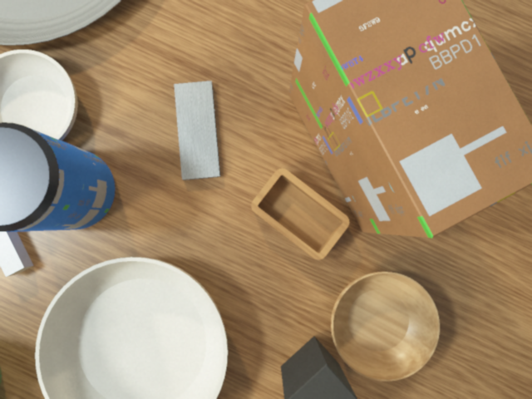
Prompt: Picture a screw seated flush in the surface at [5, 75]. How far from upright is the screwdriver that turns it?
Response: about 49 deg

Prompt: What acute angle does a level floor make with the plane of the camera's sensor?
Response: about 3 deg

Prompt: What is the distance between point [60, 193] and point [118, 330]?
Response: about 149mm

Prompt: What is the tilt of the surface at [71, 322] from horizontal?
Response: about 42 deg

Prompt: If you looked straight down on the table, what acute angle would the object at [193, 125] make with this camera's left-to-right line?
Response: about 85 deg

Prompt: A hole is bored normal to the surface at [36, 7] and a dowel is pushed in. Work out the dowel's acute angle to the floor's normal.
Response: about 0 deg

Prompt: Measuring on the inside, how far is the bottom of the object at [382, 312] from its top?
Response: about 24mm

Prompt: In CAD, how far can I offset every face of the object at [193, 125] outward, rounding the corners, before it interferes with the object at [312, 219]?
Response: about 35mm

